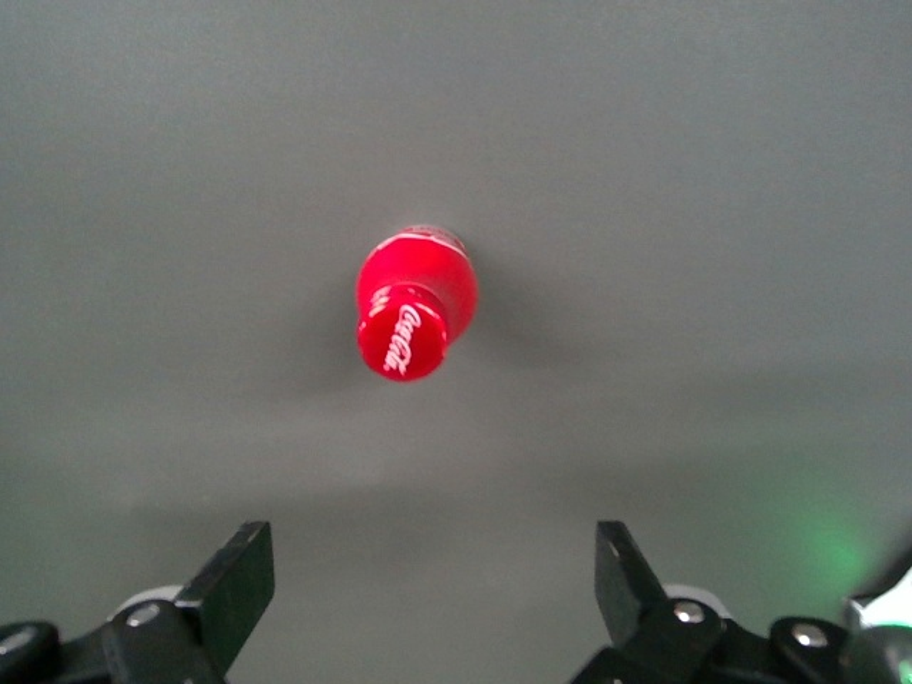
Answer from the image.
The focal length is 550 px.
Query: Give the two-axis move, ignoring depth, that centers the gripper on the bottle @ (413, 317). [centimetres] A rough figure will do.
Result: left: 1 and up: 6
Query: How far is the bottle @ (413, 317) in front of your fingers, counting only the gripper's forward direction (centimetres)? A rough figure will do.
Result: 4
